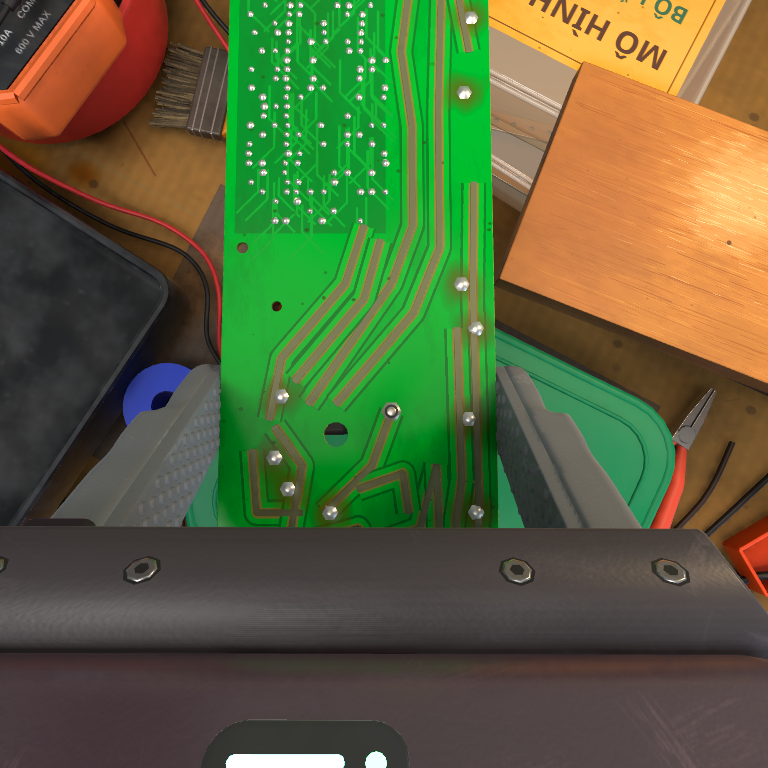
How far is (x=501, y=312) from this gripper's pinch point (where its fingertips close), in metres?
0.211

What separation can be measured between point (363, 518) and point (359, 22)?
0.503 ft

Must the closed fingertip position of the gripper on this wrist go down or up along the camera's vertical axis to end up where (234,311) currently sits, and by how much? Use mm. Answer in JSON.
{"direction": "up", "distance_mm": 25}

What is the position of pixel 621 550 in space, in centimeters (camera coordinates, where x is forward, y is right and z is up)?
(7.3, 3.4, -2.4)

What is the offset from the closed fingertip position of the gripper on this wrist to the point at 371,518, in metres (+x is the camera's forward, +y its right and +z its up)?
(-0.015, 0.004, -0.036)

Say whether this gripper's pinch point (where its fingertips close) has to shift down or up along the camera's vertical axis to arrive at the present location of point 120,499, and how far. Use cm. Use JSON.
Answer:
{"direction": "down", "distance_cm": 2.0}

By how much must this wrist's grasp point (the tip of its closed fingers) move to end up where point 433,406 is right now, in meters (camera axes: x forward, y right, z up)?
(-0.012, 0.022, -0.004)

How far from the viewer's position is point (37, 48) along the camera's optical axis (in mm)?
262

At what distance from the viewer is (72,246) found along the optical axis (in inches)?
13.55

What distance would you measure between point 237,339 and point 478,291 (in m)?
0.074

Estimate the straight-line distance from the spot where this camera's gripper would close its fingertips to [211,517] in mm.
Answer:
132

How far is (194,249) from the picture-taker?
34.9cm

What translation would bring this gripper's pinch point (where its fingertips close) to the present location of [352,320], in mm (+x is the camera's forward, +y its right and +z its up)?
(-10, -2, 22)

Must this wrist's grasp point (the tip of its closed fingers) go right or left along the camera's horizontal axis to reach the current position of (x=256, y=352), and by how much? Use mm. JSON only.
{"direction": "left", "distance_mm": 30}

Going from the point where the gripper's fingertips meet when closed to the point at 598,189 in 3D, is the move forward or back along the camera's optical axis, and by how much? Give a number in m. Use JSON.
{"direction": "forward", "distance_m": 0.082}

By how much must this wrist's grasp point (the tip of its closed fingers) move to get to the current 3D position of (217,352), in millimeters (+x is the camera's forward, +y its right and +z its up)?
(181, -104, 24)

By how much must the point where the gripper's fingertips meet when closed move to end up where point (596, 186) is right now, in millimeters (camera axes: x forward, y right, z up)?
(82, 110, 98)

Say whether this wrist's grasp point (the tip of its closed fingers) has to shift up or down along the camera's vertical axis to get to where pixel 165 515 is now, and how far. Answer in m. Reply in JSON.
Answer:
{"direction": "down", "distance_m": 0.026}

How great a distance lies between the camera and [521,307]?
1.145ft

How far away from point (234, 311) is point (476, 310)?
0.073 meters
